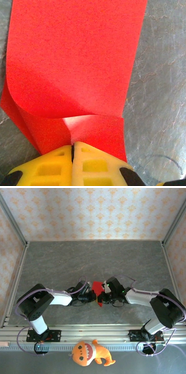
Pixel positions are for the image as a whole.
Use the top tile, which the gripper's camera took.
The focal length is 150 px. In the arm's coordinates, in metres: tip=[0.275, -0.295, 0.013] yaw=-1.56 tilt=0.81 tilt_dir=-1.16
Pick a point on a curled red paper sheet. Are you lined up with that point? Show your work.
Curled red paper sheet: at (75, 58)
Spot straight below the gripper: (72, 149)
Error right in the image ≈ 0.003 m
Error up in the image ≈ 0.055 m
Image right, in the arm's axes = (cos(yaw), sin(yaw)) = (cos(-1.56), sin(-1.56)) = (0.011, -1.000)
Image up, in the arm's axes = (-sin(yaw), cos(yaw)) = (1.000, 0.011)
Move = error right × image right + error up × image up = 0.003 × (0.011, -1.000) + 0.055 × (1.000, 0.011) = (0.055, -0.002) m
Goal = tip + move = (0.275, -0.295) + (0.055, -0.002) = (0.330, -0.297) m
Distance to move = √(0.055² + (-0.002)²) = 0.055 m
Lined up (within 0.02 m)? 0.055 ≥ 0.02, so no
